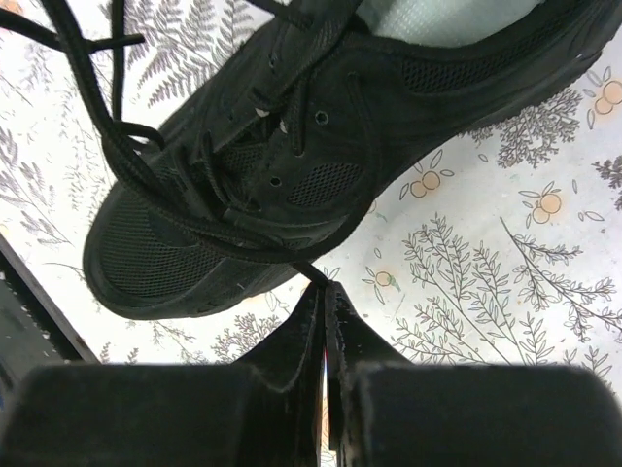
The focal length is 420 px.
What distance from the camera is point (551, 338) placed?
21.4 centimetres

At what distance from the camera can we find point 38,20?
260 mm

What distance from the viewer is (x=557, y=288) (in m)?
0.211

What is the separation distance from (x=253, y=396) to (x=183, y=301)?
0.547 feet

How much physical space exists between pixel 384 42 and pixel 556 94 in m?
0.126

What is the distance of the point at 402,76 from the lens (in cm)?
12.7

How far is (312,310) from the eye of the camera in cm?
11.0

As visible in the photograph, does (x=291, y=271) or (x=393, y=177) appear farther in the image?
(x=291, y=271)

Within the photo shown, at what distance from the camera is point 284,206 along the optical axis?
0.160m

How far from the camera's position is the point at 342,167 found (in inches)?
5.87

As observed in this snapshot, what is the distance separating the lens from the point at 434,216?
0.725ft

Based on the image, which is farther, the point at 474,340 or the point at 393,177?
the point at 474,340

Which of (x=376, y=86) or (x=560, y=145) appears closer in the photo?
(x=376, y=86)

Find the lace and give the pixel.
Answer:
[121,146]

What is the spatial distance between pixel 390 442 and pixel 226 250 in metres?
0.143

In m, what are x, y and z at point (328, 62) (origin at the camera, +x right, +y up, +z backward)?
(0.005, 0.051, -0.125)

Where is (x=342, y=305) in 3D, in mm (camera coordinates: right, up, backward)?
(9, -20, -114)

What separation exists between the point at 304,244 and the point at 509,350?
5.05 inches
